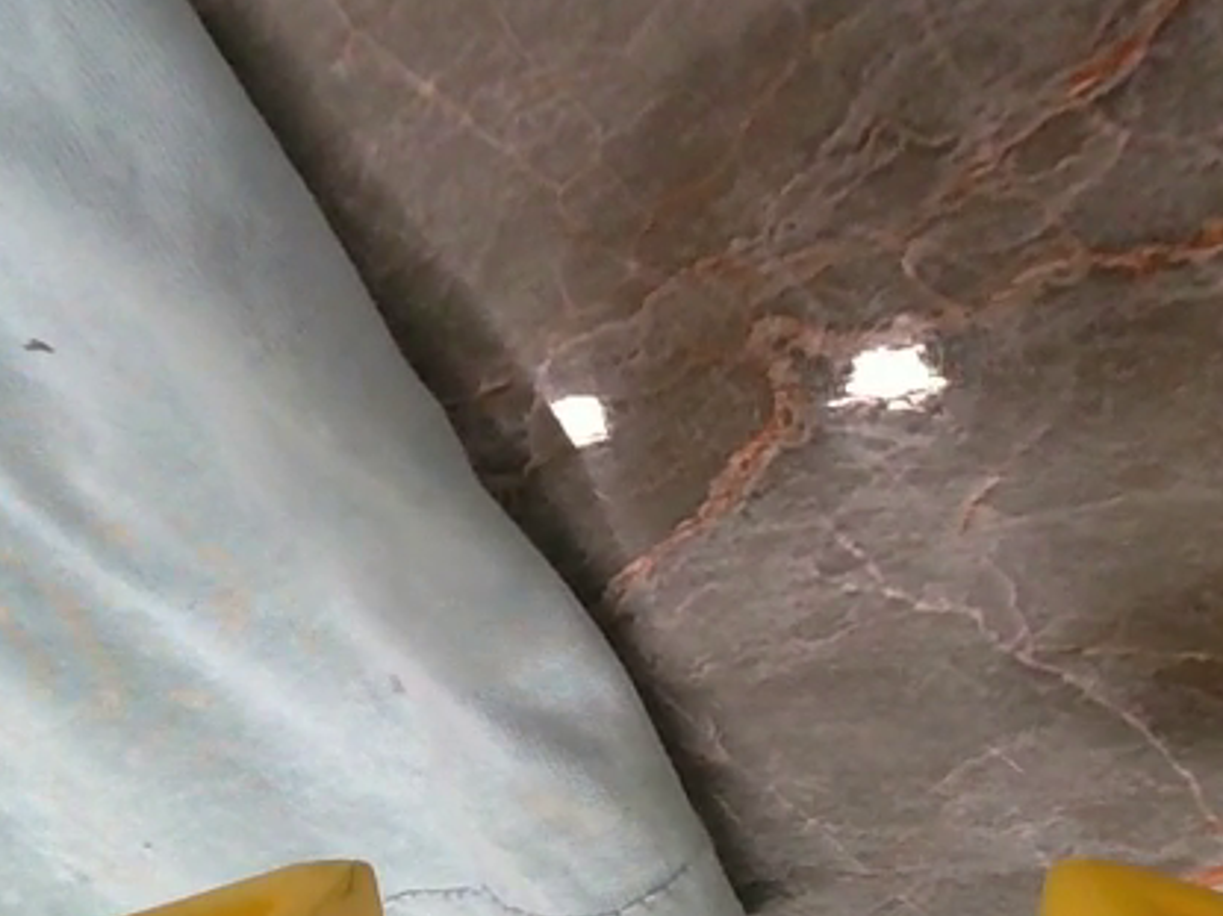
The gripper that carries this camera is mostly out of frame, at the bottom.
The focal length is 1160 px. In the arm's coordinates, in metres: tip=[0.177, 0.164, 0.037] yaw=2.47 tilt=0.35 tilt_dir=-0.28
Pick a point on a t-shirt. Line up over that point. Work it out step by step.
T-shirt: at (131, 522)
Spot straight below the gripper: (787, 710)
Gap right in the picture ≈ -0.067 m
Gap up in the picture ≈ 0.013 m
Picture right, in the arm's axes = (cos(yaw), sin(yaw)) = (cos(2.47), sin(2.47)) = (-0.783, 0.622)
Picture up, in the arm's axes = (-sin(yaw), cos(yaw)) = (-0.622, -0.783)
Move = gap right · picture right + gap up · picture up = -0.067 · (-0.783, 0.622) + 0.013 · (-0.622, -0.783) = (0.044, -0.052) m
Target = tip + move = (0.177, 0.164) + (0.044, -0.052) = (0.221, 0.112) m
Distance to move = √(0.044² + (-0.052)²) = 0.068 m
Lined up before the move (within 0.02 m)? 0.068 ≥ 0.02, so no
